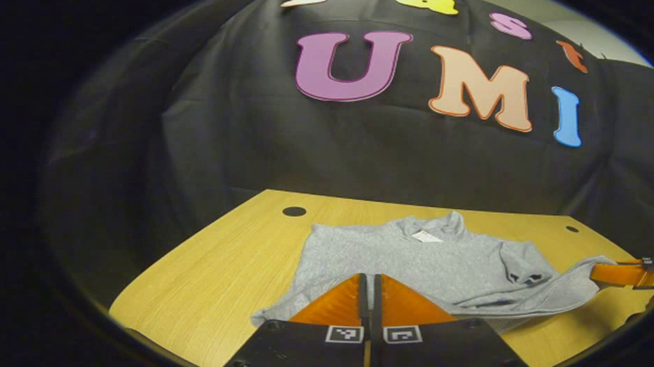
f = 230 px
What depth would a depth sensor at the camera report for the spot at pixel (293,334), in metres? 0.07 m.
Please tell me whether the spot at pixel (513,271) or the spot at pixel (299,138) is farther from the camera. The spot at pixel (299,138).
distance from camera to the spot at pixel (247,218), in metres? 0.48 m.
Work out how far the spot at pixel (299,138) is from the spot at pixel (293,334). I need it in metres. 0.56 m.
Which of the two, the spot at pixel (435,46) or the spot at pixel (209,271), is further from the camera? The spot at pixel (435,46).
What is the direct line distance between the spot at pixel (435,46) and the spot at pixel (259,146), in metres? 0.59 m.
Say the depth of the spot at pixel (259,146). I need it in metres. 0.61 m.
